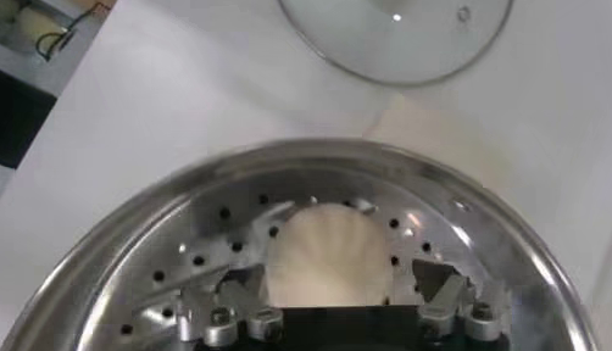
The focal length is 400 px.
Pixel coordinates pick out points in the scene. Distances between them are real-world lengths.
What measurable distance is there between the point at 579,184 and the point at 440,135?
0.18m

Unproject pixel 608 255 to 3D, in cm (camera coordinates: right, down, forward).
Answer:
(34.9, 9.2, 43.7)

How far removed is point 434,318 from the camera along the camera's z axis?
0.463 ft

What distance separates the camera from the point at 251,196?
0.27 meters

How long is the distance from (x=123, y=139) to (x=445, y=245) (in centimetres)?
31.1

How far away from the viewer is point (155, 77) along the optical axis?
40.5cm

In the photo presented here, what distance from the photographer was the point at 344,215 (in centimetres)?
25.8

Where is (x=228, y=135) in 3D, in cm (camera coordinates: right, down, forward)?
(-7.7, -3.9, 40.8)

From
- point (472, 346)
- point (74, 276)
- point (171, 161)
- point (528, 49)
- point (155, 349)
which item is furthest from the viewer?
point (528, 49)

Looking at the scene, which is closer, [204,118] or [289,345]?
[289,345]

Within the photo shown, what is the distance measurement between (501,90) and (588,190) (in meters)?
0.15

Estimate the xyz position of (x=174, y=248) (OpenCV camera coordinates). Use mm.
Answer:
(-84, 47, 263)

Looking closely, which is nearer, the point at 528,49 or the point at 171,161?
the point at 171,161

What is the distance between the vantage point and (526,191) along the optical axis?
17.20 inches

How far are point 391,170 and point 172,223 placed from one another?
0.464 ft

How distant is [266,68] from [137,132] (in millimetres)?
141

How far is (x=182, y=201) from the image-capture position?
258mm

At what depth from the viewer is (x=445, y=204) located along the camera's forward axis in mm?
244

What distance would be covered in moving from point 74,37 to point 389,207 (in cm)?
94.8

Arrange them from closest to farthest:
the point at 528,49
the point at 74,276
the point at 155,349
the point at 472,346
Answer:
1. the point at 472,346
2. the point at 74,276
3. the point at 155,349
4. the point at 528,49

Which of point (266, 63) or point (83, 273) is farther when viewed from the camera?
point (266, 63)

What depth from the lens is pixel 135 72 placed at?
1.321 ft

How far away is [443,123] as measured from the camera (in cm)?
43.3
